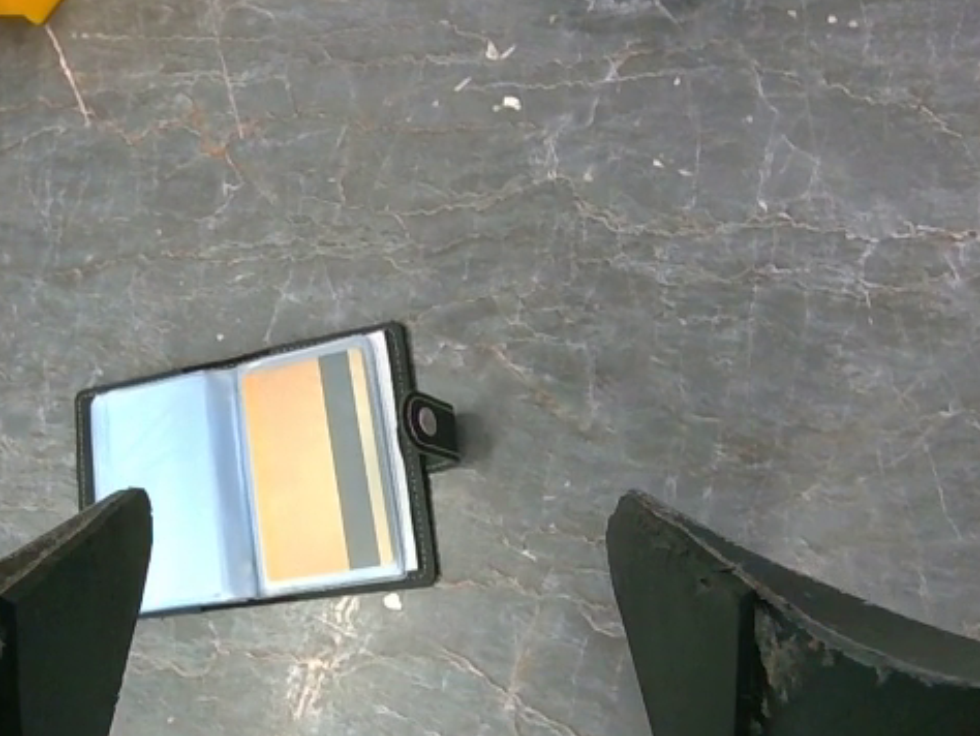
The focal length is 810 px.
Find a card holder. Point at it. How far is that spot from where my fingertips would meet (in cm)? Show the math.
Where the fingertips would meet: at (375, 510), depth ≈ 14.9 cm
Card holder: at (282, 462), depth ≈ 32.6 cm
Ahead = object depth - fingertip depth = 32.6 - 14.9 = 17.7 cm
Right of the fingertips ≈ -4.0 cm
Down from the fingertips ≈ 0.2 cm
Distance = √(ahead² + right² + down²) = √(17.7² + (-4.0)² + 0.2²) = 18.1 cm
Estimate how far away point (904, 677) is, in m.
0.067
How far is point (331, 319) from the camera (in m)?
0.338
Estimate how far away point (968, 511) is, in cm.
25.4
